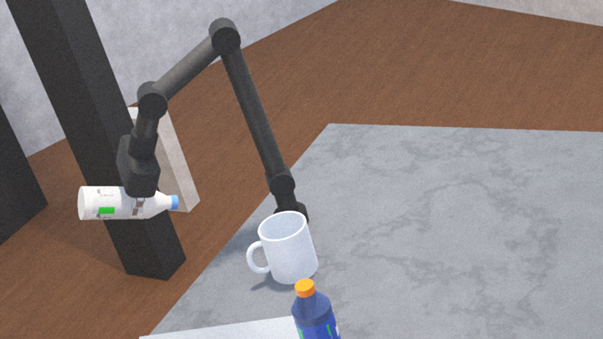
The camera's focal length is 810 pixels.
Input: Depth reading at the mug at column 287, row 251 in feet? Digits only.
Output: 4.8
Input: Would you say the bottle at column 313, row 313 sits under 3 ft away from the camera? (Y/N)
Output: N
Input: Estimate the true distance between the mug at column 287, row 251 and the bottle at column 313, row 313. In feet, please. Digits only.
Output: 0.8
